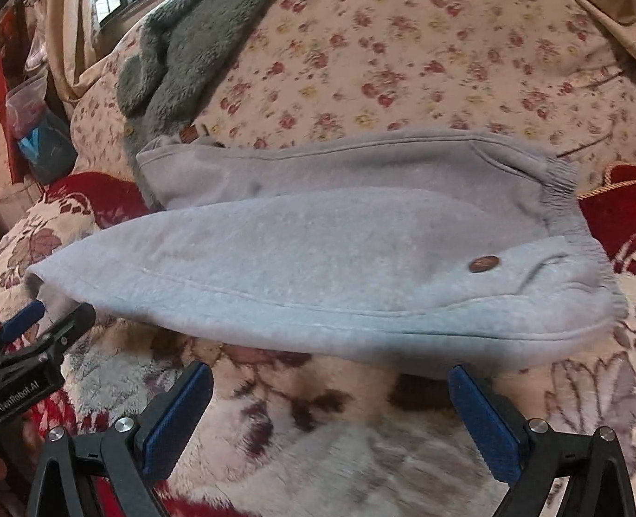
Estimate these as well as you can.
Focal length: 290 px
**Length of the straight line joining the elastic waistband at (568, 220) and the surface at (314, 134)?**
37.4 cm.

**Length of the straight line joining the surface at (351, 315) and the surface at (335, 352)?**
4.2 cm.

**Length of the straight line joining the surface at (508, 80) and the surface at (239, 110)?**
45.3 cm.

**Length of the straight line joining the surface at (205, 332) and the surface at (95, 273)?**
19.6 cm.

**How much distance separates the camera from the elastic waistband at (568, 220)?**
24.8 cm.

**depth check: the surface at (205, 332) vs the surface at (335, 352), which is farther**
The surface at (205, 332).

